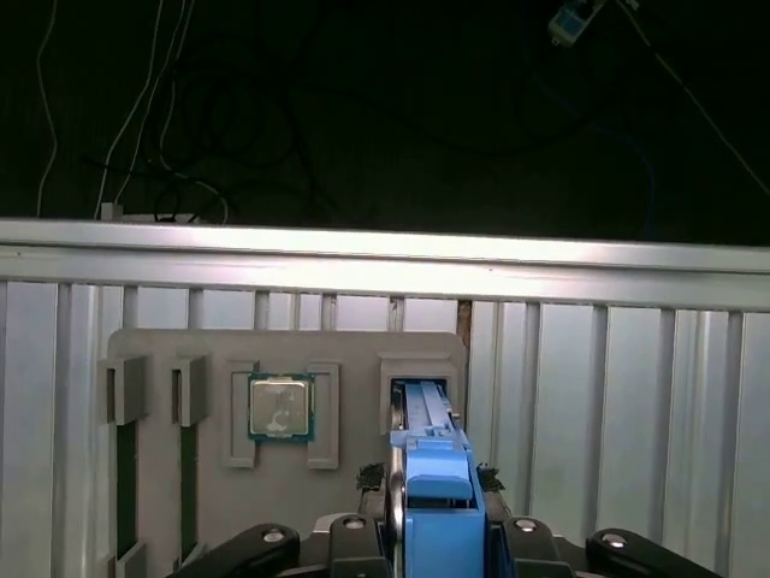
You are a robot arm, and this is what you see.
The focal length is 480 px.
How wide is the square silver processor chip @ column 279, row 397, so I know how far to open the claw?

3.4 centimetres

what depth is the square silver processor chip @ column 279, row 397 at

26.0 centimetres

